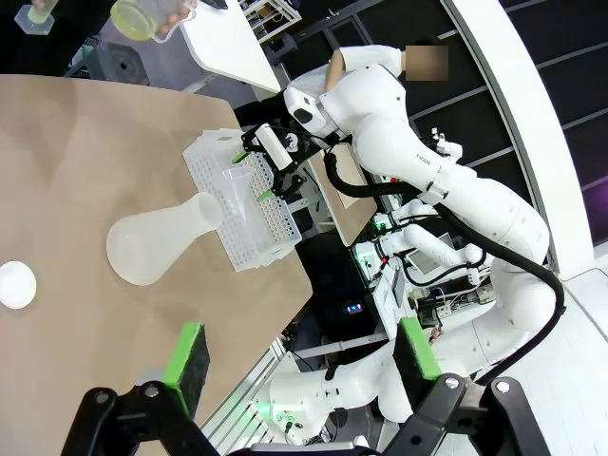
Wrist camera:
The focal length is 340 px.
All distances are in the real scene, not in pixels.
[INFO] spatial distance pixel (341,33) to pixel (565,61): 320 cm
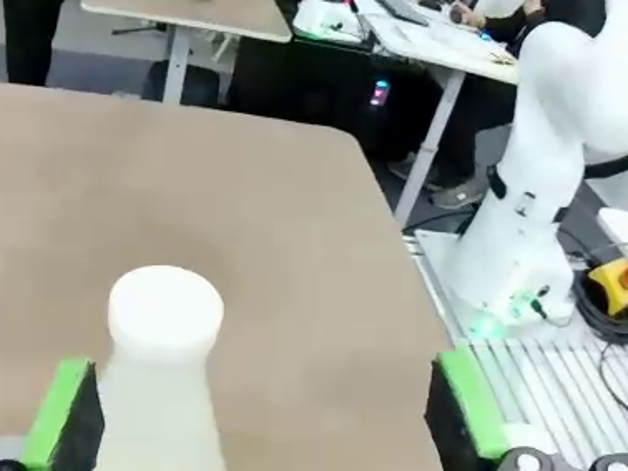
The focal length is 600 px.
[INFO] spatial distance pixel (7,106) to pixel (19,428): 50 cm
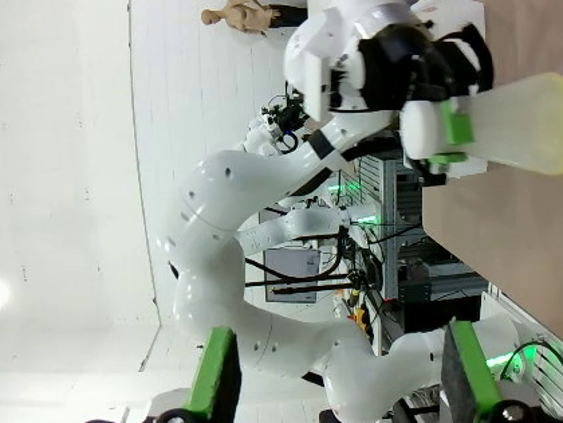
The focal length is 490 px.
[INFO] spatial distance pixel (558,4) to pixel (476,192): 35 cm
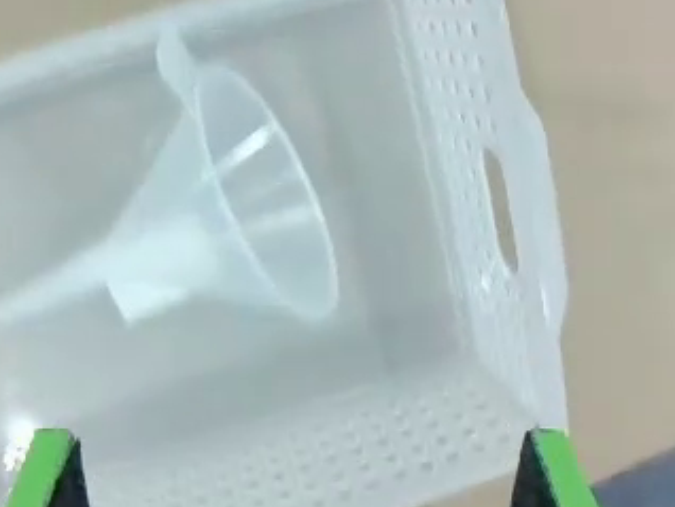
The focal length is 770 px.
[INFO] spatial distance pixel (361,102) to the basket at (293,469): 16 cm
